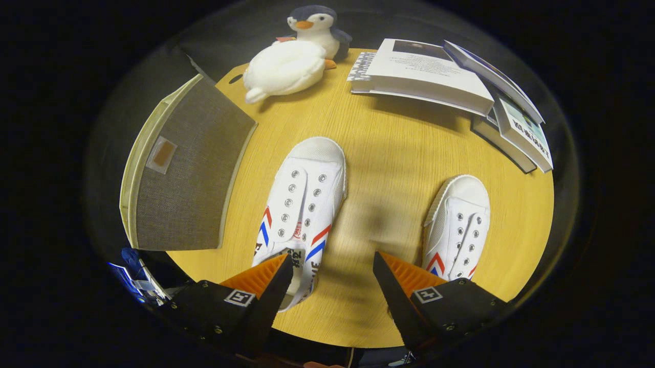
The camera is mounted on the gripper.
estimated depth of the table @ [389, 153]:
22.4 centimeters.
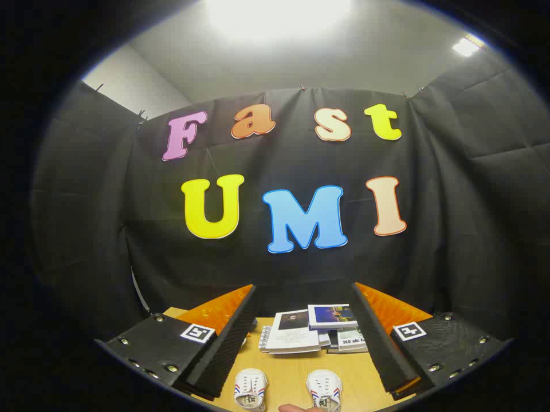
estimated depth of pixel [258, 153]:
91.4 centimeters.
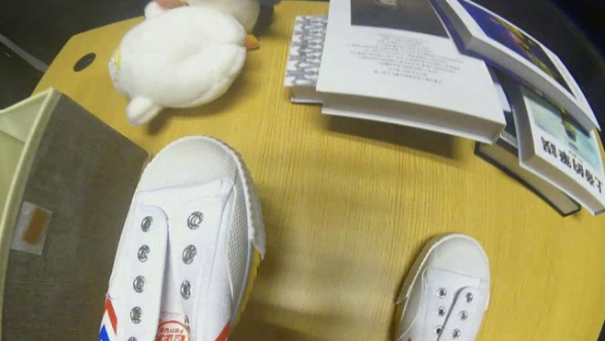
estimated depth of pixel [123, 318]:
10.6 centimeters.
